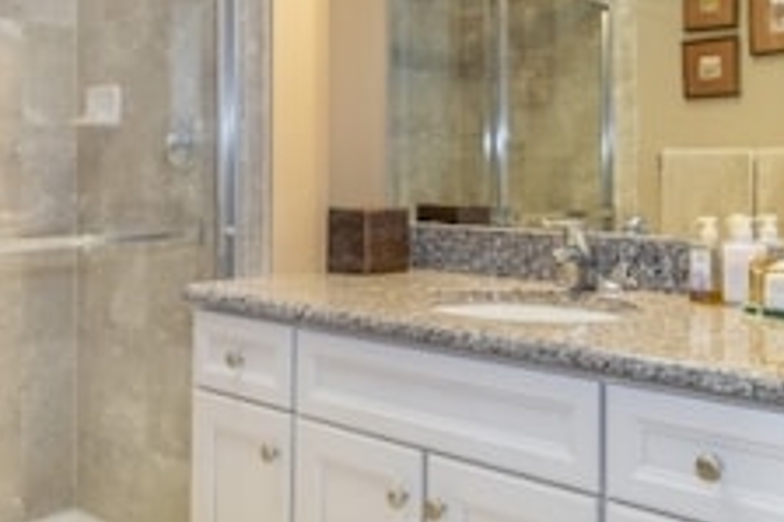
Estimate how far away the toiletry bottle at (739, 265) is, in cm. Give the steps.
Endpoints: (748, 213), (733, 306)
Real size ~ 16.2 cm
Size in pixels = sqrt((748 - 733)**2 + (306 - 213)**2) = 94 px
Focal length ~ 910 px
Distance = focal length * real size / size in pixels = 910 * 16.2 / 94 = 156.8 cm
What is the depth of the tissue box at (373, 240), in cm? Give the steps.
Endpoints: (325, 240), (411, 240)
Real size ~ 19.5 cm
Size in pixels = 411 - 325 = 86 px
Distance = focal length * real size / size in pixels = 910 * 19.5 / 86 = 206.3 cm
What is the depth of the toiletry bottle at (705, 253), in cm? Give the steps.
Endpoints: (703, 215), (704, 302)
Real size ~ 15.4 cm
Size in pixels = sqrt((704 - 703)**2 + (302 - 215)**2) = 87 px
Distance = focal length * real size / size in pixels = 910 * 15.4 / 87 = 161.1 cm
